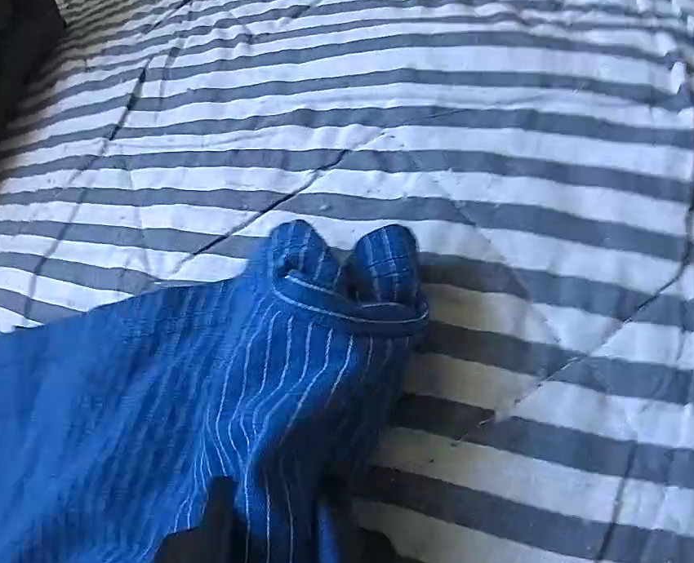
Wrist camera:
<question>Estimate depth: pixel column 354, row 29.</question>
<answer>The depth is 22.3 centimetres.</answer>
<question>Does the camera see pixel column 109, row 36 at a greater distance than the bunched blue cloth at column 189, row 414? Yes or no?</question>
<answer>yes</answer>
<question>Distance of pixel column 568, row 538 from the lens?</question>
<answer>About 10.6 centimetres from the camera.</answer>
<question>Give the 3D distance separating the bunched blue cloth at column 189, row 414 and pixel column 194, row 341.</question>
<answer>It comes to 2.5 centimetres.</answer>
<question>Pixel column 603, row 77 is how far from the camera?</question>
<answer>16.6 centimetres from the camera.</answer>
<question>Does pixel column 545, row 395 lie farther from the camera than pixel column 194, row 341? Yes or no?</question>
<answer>no</answer>
